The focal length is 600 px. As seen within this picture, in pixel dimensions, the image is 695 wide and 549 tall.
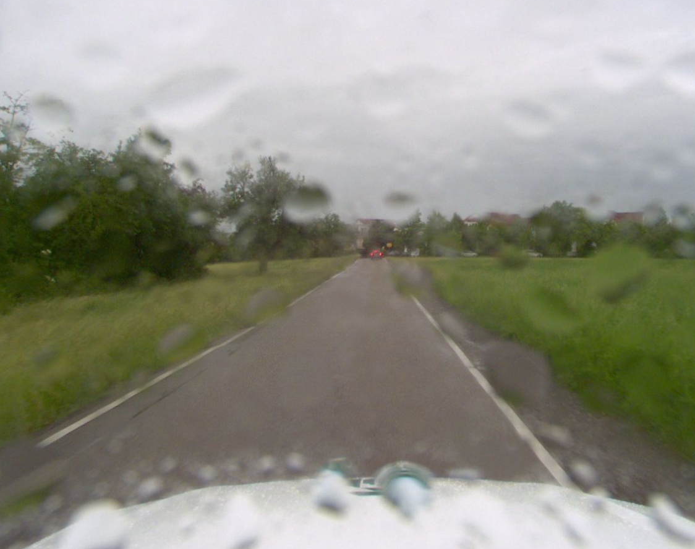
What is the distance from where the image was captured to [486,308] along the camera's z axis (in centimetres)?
1382

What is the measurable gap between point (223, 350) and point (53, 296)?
15.4 m

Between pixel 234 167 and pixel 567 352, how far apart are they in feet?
123

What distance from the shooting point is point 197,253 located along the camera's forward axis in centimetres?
4054

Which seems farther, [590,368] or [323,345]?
[323,345]

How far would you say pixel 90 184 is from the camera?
26540 millimetres

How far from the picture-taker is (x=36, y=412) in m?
6.50

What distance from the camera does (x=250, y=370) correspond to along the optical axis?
8275 millimetres

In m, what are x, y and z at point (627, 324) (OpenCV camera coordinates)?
(3.69, 0.65, 7.76)

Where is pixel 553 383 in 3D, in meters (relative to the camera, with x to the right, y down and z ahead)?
(2.55, 1.32, 7.37)

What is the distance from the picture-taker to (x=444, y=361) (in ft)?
29.1

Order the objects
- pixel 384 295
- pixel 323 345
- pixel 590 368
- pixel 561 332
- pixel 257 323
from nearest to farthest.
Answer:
pixel 590 368, pixel 561 332, pixel 323 345, pixel 257 323, pixel 384 295

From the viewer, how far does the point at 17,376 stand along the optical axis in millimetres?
6389

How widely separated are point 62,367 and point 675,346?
6820 mm

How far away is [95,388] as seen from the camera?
7612 mm

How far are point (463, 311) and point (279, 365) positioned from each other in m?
8.36

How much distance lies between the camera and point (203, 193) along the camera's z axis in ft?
120

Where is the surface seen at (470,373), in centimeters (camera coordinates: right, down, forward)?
(165, 129, 798)

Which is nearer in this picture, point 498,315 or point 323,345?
point 323,345

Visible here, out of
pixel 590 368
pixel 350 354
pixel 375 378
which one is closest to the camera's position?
pixel 590 368

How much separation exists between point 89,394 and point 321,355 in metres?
3.36

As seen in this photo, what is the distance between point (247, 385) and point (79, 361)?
1.93m

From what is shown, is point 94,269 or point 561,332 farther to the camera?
point 94,269
